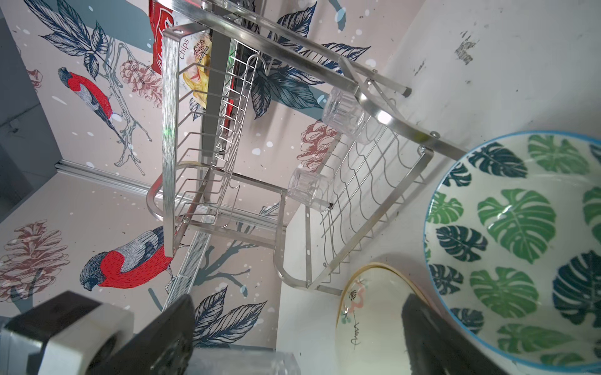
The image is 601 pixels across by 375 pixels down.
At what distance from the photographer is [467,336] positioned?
0.204 m

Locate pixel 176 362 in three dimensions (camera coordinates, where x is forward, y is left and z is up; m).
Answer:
(0.081, 0.047, -0.064)

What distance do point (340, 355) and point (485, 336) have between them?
0.855 ft

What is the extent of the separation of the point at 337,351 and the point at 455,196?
11.41 inches

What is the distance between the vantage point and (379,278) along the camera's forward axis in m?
0.288

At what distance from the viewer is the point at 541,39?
0.219 meters

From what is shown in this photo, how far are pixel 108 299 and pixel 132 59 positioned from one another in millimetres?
688

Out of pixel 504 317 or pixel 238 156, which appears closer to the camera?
pixel 504 317

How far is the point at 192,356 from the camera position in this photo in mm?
136

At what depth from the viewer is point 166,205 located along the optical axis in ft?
0.861

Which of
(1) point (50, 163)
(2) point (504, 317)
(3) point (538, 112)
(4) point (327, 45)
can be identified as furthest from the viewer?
(1) point (50, 163)

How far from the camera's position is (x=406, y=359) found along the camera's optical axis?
228 millimetres

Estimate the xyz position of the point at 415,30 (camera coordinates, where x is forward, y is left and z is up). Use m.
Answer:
(0.444, -0.244, 0.305)

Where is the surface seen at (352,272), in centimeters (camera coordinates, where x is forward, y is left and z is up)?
(41.5, -10.3, -16.2)

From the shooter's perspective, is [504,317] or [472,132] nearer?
[504,317]

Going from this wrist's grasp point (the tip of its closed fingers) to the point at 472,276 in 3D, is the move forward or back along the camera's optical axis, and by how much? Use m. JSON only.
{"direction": "forward", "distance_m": 0.068}

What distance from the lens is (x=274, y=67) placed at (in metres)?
0.589

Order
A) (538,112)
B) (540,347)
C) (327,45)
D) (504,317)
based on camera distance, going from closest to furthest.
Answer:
1. (540,347)
2. (504,317)
3. (538,112)
4. (327,45)

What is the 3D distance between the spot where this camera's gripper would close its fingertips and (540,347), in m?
0.133

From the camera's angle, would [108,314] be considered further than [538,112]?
No

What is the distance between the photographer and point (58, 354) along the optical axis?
0.099m

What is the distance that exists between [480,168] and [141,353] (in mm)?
215

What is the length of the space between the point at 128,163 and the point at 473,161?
3.472ft

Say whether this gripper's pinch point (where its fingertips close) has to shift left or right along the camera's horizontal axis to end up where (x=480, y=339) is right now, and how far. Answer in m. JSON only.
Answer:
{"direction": "right", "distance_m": 0.108}

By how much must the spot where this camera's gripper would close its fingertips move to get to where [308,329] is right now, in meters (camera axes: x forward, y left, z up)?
(0.425, -0.022, -0.285)

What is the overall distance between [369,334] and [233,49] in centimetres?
48.9

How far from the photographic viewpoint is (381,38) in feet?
1.718
